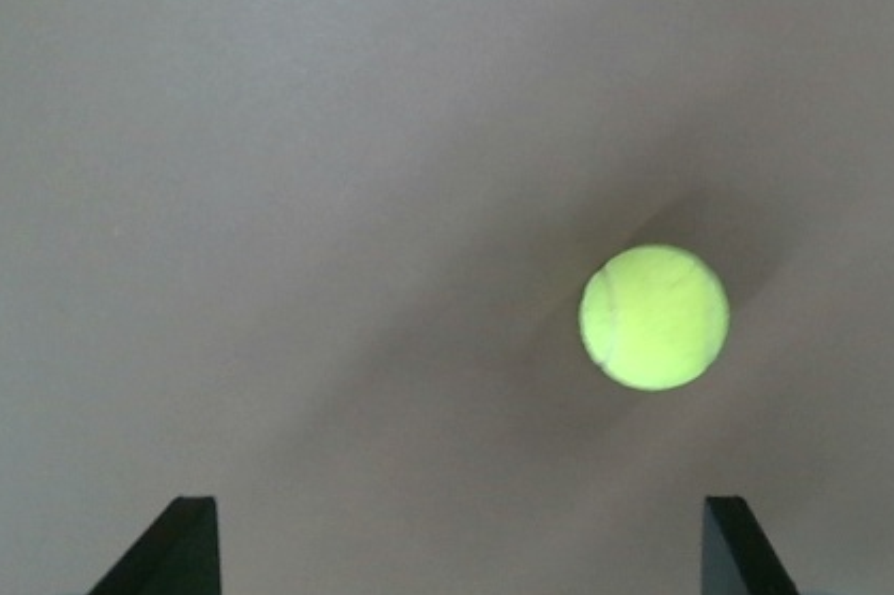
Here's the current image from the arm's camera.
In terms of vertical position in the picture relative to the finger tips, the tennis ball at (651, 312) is further up.
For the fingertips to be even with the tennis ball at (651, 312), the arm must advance 19.6cm.
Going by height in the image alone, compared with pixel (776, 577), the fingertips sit higher.
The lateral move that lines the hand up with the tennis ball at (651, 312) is 7.0cm to the right.
